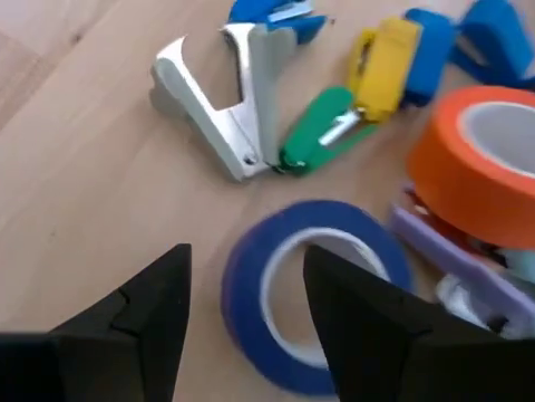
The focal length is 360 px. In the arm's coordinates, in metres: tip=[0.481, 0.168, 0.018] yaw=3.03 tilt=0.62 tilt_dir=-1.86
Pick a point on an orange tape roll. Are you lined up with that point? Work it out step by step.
Orange tape roll: pixel (503, 165)
Going straight down, the gripper lands at: (250, 264)
Offset right in the picture ≈ 0.079 m
Offset up in the picture ≈ 0.030 m
Picture right, in the arm's axes = (cos(yaw), sin(yaw)) = (cos(3.03), sin(3.03)) = (-0.994, 0.111)
Picture up, in the arm's axes = (-sin(yaw), cos(yaw)) = (-0.111, -0.994)
Move = offset right · picture right + offset up · picture up = 0.079 · (-0.994, 0.111) + 0.030 · (-0.111, -0.994) = (-0.082, -0.021) m
New position = tip + move = (0.481, 0.168) + (-0.082, -0.021) = (0.399, 0.147) m
Distance to move = √((-0.082)² + (-0.021)²) = 0.085 m
Lined up (within 0.02 m)? 0.085 ≥ 0.02, so no
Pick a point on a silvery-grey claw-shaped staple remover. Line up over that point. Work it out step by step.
Silvery-grey claw-shaped staple remover: pixel (235, 132)
Going straight down, the gripper lands at: (250, 264)
Offset right in the picture ≈ -0.002 m
Offset up in the picture ≈ 0.048 m
Picture right, in the arm's axes = (cos(yaw), sin(yaw)) = (cos(3.03), sin(3.03)) = (-0.994, 0.111)
Picture up, in the arm's axes = (-sin(yaw), cos(yaw)) = (-0.111, -0.994)
Move = offset right · picture right + offset up · picture up = -0.002 · (-0.994, 0.111) + 0.048 · (-0.111, -0.994) = (-0.003, -0.048) m
New position = tip + move = (0.481, 0.168) + (-0.003, -0.048) = (0.478, 0.120) m
Distance to move = √((-0.003)² + (-0.048)²) = 0.048 m
Already lined up (within 0.02 m)? 0.048 ≥ 0.02, so no
